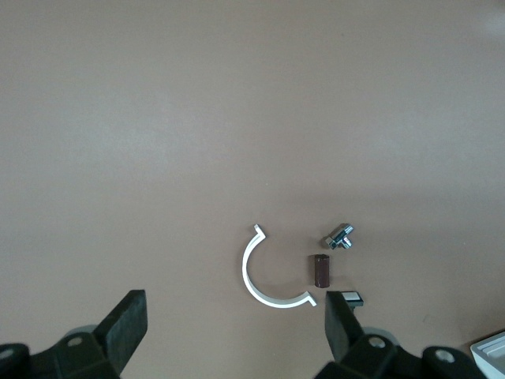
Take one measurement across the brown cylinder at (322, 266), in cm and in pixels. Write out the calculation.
Physical span ≈ 6.6 cm
Edge pixels: (322, 254), (322, 287)
Span in the image = 287 - 254 = 33 px
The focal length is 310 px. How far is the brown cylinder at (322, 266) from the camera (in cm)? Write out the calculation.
Depth = focal length × physical span / span in the image = 310 × 6.6 / 33 = 62.0 cm
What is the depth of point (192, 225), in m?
0.611
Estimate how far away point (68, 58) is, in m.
0.574
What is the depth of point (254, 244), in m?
0.602
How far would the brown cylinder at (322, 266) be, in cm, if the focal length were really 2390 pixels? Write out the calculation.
Depth = focal length × physical span / span in the image = 2390 × 6.6 / 33 = 478.0 cm
